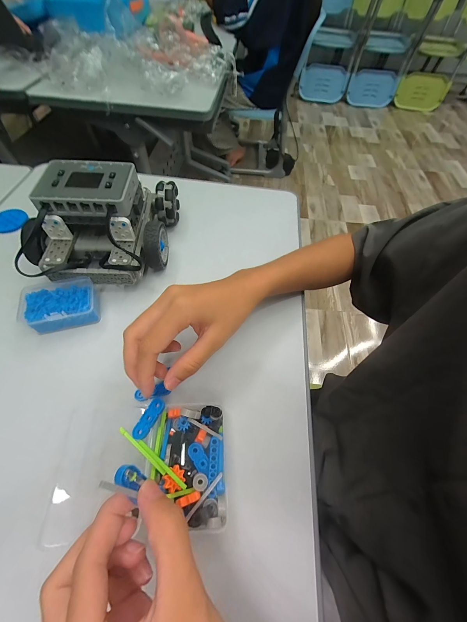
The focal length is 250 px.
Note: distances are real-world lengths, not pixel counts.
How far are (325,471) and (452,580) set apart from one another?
0.14 metres

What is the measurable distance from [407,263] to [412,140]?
2527 millimetres

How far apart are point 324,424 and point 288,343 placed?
15.3cm

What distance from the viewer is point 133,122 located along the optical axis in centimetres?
70.6

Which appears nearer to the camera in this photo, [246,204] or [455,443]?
[455,443]

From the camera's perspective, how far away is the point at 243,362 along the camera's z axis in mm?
291

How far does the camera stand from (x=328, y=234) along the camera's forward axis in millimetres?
1324

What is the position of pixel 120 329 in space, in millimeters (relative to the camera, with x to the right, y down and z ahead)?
(-134, 22, 300)

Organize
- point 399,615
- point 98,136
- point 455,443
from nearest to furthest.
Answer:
point 455,443
point 399,615
point 98,136

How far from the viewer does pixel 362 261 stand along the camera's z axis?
336 mm

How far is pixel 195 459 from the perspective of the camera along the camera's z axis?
22.1cm

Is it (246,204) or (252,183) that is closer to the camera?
(246,204)

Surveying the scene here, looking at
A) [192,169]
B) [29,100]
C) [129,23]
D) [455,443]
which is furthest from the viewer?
[192,169]

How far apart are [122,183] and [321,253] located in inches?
9.96

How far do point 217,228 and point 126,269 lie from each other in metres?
0.30

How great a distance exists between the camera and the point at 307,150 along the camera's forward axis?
1.78m

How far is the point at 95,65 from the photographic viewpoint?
0.65m

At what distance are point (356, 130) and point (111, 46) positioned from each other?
1.92 meters

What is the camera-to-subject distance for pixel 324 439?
1.185ft

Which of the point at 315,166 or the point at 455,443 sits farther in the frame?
the point at 315,166

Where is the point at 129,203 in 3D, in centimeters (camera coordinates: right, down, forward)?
(-12.1, -12.6, 29.5)

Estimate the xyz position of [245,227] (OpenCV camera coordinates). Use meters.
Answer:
(0.026, -0.177, 0.540)

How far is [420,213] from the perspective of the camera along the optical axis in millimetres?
293
